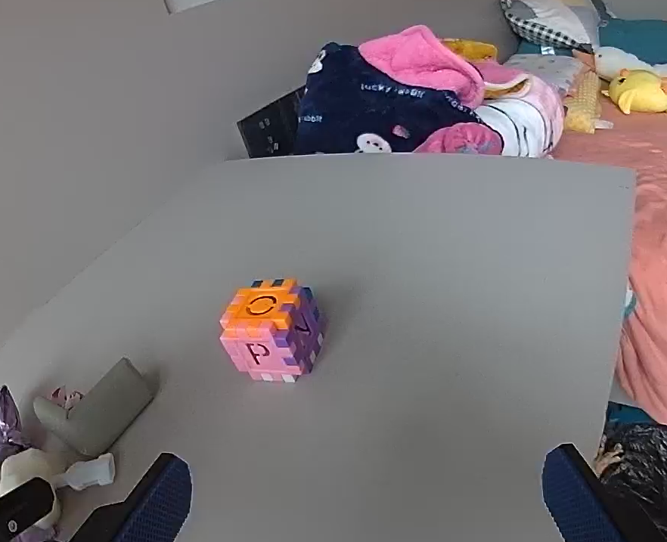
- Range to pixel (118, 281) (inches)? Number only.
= 15.9
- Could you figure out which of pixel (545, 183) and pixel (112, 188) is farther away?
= pixel (112, 188)
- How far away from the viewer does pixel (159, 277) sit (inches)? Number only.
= 15.0
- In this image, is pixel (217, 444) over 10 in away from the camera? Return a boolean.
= false
